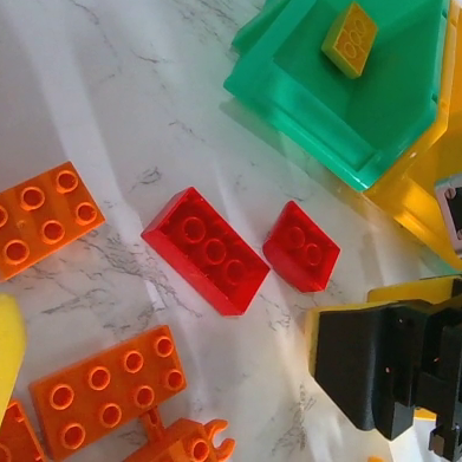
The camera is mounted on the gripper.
Is pulling the yellow lego at pixel [352, 33] to the right in the photo a way to move it away from the orange brick at pixel [19, 226]?
A. yes
B. no
Answer:
A. yes
Would you be wrong to say the yellow lego at pixel [352, 33] is in neither the centre nor the right of the picture?
A. no
B. yes
Answer:
B. yes
If the yellow lego at pixel [352, 33] is ranked as less distant from the camera than the orange brick at pixel [19, 226], is that ranking wrong or correct?
A. wrong
B. correct
Answer:
A. wrong
If the photo is rotated 90 degrees clockwise, which ends up farther right: the yellow lego at pixel [352, 33] or the orange brick at pixel [19, 226]?
A. the orange brick
B. the yellow lego
Answer:
B. the yellow lego
Treating the picture as a map oriented with south at the top, which is further south: the orange brick at pixel [19, 226] or the yellow lego at pixel [352, 33]?
A. the yellow lego
B. the orange brick
Answer:
A. the yellow lego
